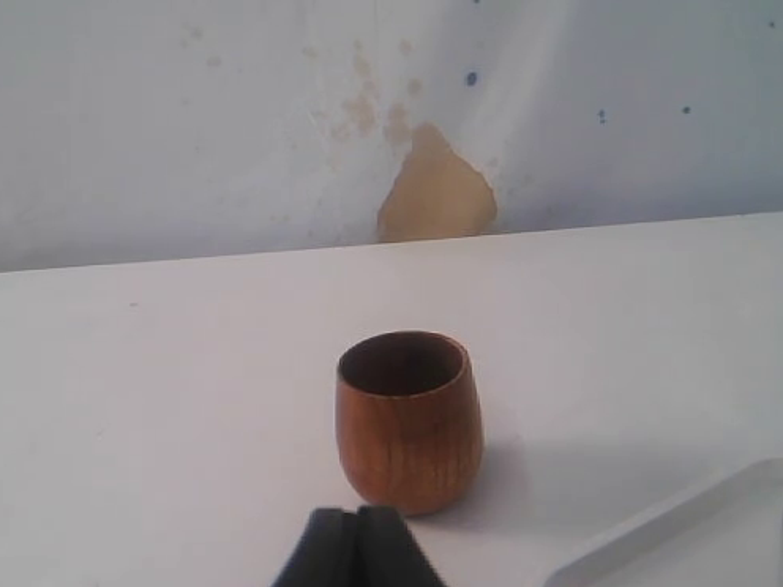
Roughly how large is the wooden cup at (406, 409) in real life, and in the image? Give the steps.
Physical size ≈ 9.5 cm
Opposite edges: (398, 331), (418, 515)
Size in pixels = √((418 - 398)² + (515 - 331)²) = 185 px
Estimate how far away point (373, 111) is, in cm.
67.4
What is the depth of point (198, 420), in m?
0.503
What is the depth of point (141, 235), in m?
0.761
